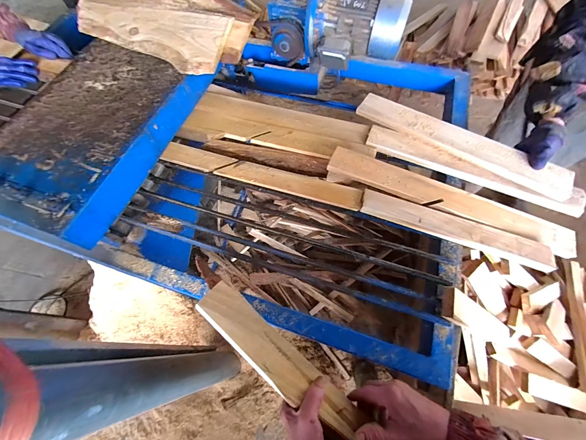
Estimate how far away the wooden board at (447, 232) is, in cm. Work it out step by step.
Edges: (362, 199), (555, 262)
Real size: about 42.2 cm
Size in pixels = sqrt((555 - 362)^2 + (262 - 199)^2) = 203 px
Focal length: about 250 px
Distance from the camera = focal length * real size / size in pixels = 250 * 42.2 / 203 = 52.0 cm
